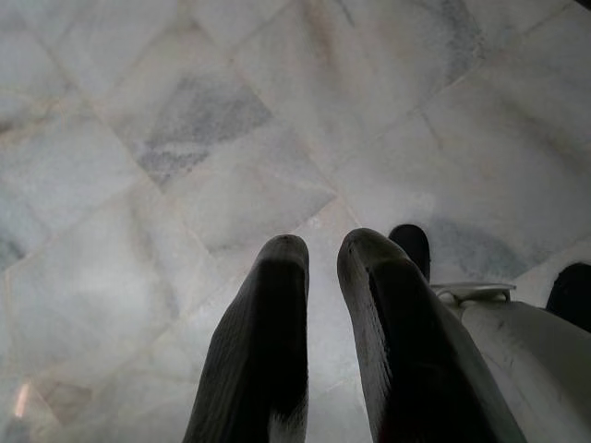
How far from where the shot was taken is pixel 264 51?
68.8 cm

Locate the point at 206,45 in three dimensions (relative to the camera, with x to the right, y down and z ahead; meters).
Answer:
(-0.167, -0.323, 0.704)

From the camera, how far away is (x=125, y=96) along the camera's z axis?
0.732 meters

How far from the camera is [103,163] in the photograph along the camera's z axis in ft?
2.449

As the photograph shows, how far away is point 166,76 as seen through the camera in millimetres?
717

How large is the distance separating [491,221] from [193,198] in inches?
20.89

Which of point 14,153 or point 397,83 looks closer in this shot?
point 397,83

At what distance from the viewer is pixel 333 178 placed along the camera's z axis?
2.216ft

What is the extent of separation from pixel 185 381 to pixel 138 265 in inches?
9.58

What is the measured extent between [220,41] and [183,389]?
663 millimetres

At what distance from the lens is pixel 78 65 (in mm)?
746

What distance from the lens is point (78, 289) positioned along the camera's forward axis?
30.16 inches

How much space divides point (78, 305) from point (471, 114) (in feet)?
2.701

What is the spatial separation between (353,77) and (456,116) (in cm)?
18.9

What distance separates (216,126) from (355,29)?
0.302 metres

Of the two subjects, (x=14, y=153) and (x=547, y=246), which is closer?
(x=547, y=246)

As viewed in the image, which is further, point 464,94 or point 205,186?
point 205,186

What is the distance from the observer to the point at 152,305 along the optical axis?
0.741m

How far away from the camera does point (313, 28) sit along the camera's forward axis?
2.216 feet

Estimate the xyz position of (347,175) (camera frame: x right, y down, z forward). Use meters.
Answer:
(0.089, -0.078, 0.672)

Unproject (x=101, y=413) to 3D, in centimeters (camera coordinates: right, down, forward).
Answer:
(-39.5, 39.3, 76.8)
